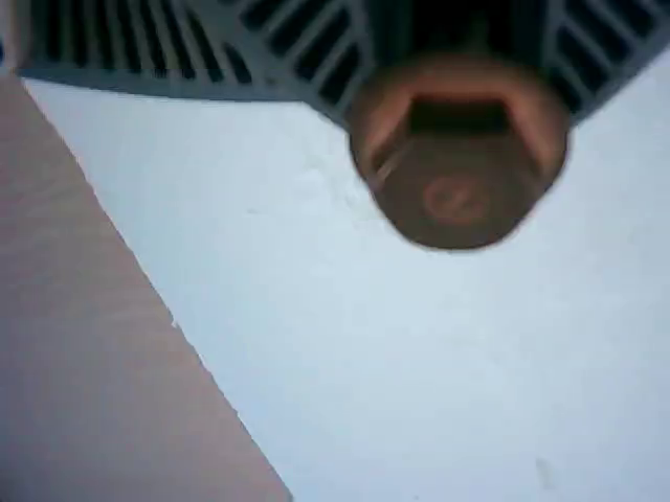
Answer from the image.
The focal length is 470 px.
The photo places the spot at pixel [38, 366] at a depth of 0.166 m.
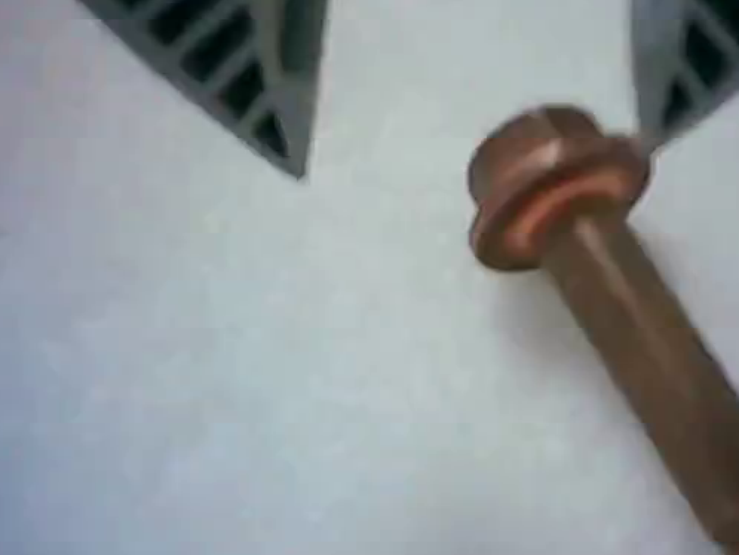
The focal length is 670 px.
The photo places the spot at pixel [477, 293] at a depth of 0.166 m.
